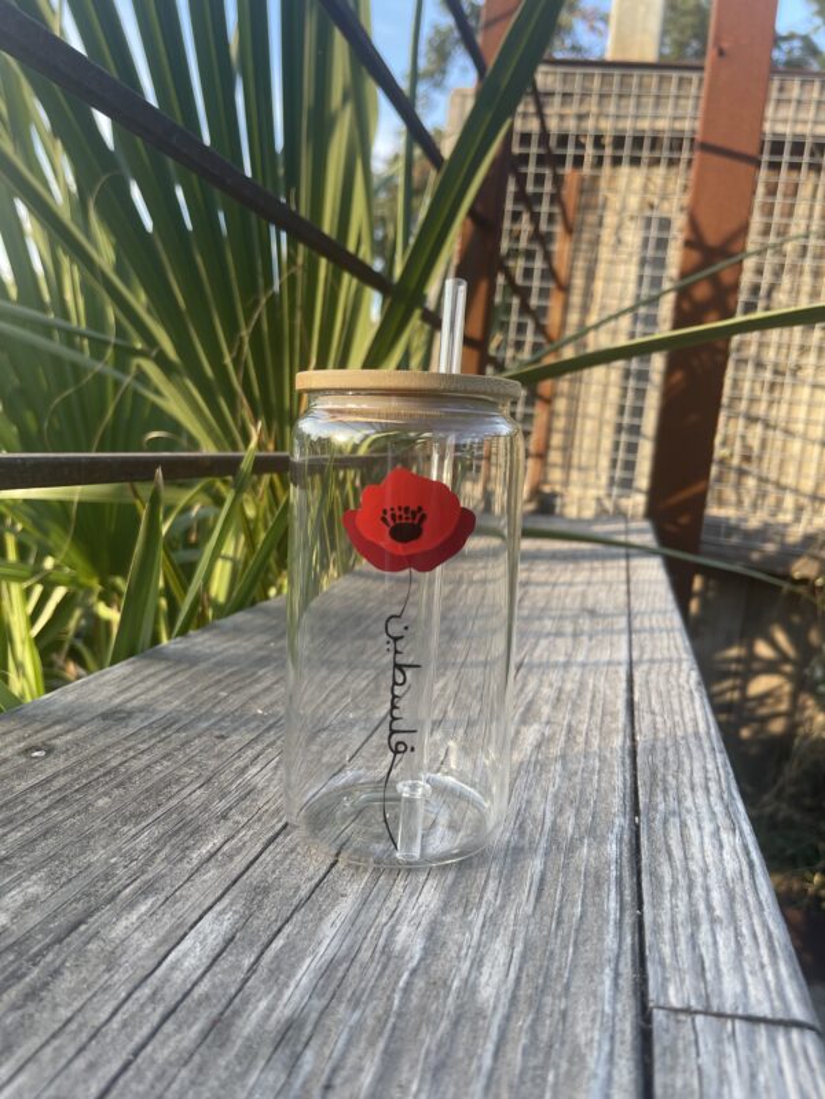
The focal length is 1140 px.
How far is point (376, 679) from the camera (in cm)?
42.5
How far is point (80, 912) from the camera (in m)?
0.32
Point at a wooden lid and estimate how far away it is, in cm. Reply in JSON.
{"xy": [406, 383], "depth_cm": 32.9}
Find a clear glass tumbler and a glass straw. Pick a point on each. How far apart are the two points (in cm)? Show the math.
Clear glass tumbler: pixel (400, 614), depth ≈ 36.9 cm
Glass straw: pixel (433, 596), depth ≈ 36.2 cm
Offset across the image ≈ 1.2 cm
Depth offset = 36.9 - 36.2 = 0.7 cm
Straight-line distance = √(offset across the image² + depth offset²) = √(1.2² + 0.7²) = 1.4 cm
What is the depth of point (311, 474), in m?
0.37
